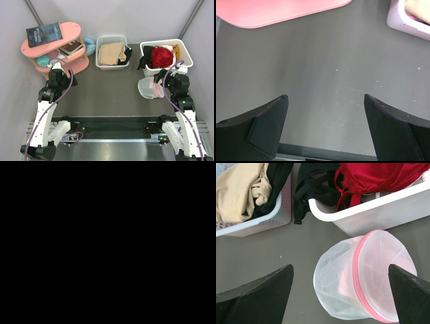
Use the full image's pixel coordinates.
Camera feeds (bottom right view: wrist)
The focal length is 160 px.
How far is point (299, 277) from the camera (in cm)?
42.0
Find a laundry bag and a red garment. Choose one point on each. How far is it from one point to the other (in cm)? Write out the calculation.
Laundry bag: at (364, 277), depth ≈ 24.0 cm
Red garment: at (381, 167), depth ≈ 25.3 cm
Difference across the image ≈ 17.5 cm
Depth difference = 25.3 - 24.0 = 1.3 cm
Total distance = √(difference across the image² + depth difference²) = √(17.5² + 1.3²) = 17.5 cm
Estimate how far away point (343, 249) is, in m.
0.301
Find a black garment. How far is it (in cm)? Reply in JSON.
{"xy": [312, 183], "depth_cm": 27.5}
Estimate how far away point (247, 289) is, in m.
0.086
